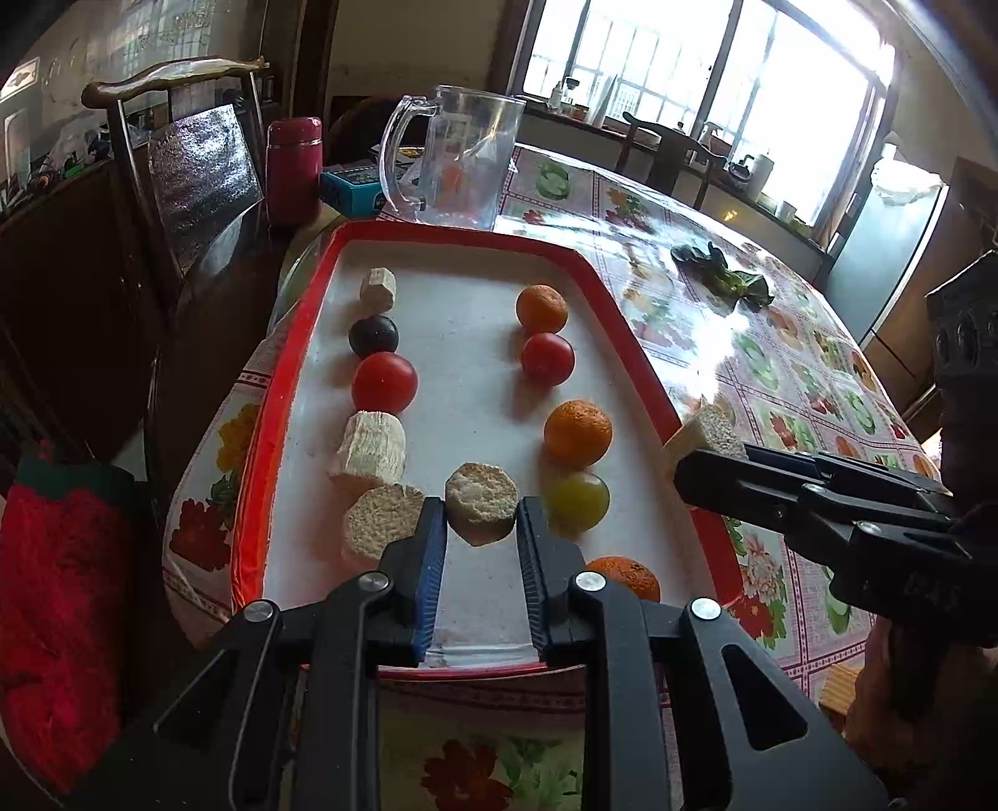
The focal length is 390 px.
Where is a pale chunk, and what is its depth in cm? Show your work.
Position in the image: (482, 503)
Endpoints: (482, 463), (482, 546)
Size in pixels = 546 − 463 = 83 px
Actual size ≈ 2.6 cm
Distance = focal length × actual size / size in pixels = 390 × 2.6 / 83 = 12.2 cm
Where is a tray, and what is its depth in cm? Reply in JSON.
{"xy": [630, 350], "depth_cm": 23.8}
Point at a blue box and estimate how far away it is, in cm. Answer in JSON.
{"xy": [350, 184], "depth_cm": 32.7}
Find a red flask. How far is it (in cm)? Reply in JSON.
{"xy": [294, 169], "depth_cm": 33.0}
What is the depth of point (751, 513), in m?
0.09
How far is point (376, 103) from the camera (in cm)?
128.9
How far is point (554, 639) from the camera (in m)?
0.07
